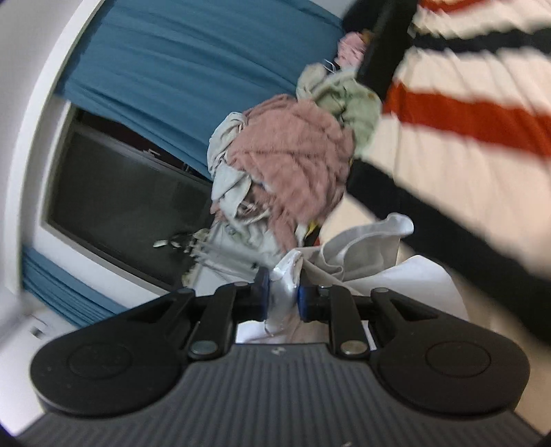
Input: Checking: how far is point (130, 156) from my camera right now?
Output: Roughly 1.697 m.
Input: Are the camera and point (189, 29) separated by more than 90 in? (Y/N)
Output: N.
